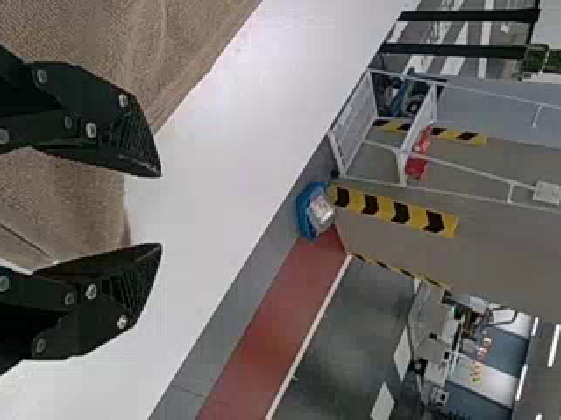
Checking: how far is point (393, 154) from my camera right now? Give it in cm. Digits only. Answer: 232.9
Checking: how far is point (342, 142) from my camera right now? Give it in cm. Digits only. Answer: 222.5
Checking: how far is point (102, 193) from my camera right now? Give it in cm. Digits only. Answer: 25.7
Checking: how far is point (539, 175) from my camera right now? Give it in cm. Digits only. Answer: 198.2
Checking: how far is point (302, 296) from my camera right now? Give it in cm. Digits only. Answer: 265.9
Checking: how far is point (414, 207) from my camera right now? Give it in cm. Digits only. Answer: 211.2
